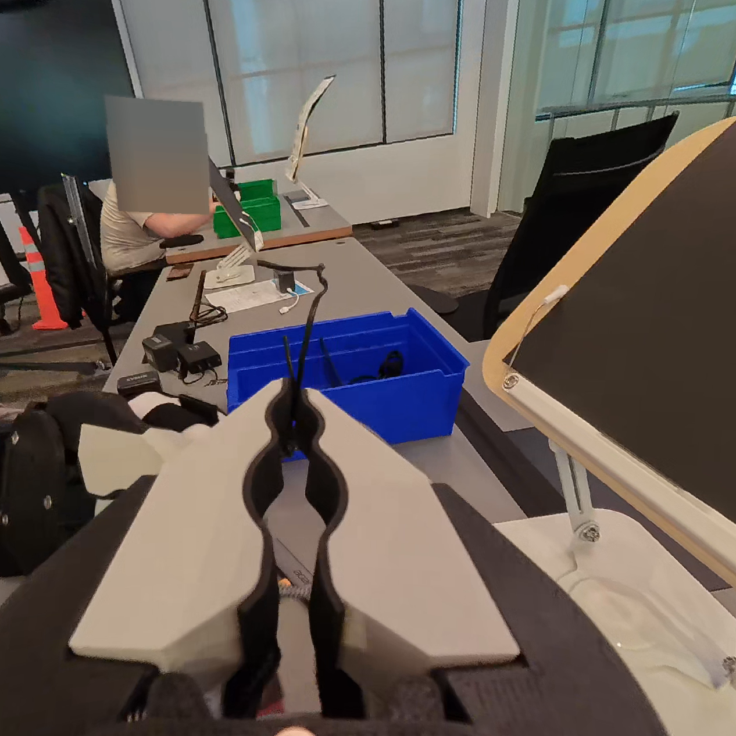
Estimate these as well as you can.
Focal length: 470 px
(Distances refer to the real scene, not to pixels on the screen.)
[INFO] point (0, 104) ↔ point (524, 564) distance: 4.1 m.
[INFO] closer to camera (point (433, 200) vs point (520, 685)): Point (520, 685).
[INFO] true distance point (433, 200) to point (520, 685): 5.8 m.
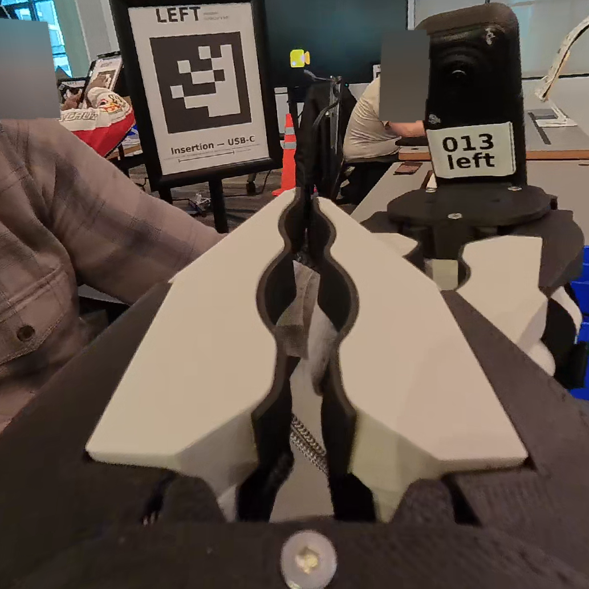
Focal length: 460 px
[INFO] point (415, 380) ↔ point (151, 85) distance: 0.8 m.
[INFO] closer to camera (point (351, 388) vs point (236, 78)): Point (351, 388).
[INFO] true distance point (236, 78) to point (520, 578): 0.8 m.
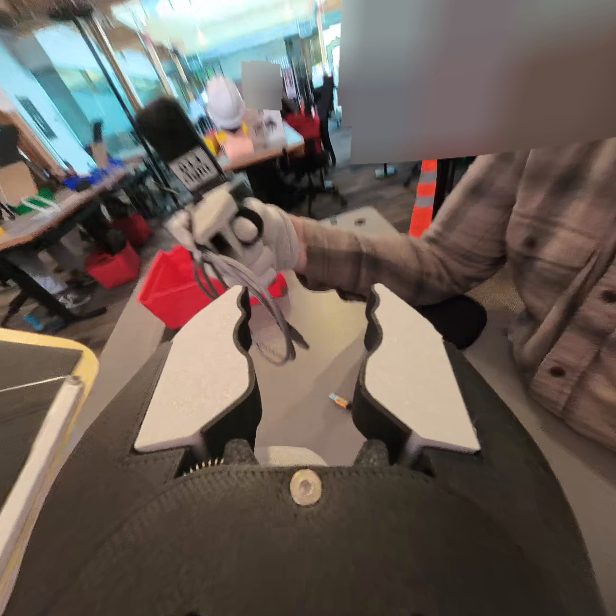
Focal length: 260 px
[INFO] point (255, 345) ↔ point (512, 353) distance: 0.4 m.
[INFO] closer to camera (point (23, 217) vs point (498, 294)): Point (498, 294).
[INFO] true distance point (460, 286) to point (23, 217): 3.1 m.
